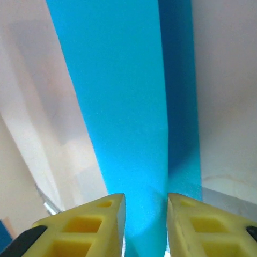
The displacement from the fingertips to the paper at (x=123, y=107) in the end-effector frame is 1.3 cm to the left, 2.9 cm up and 4.4 cm forward.
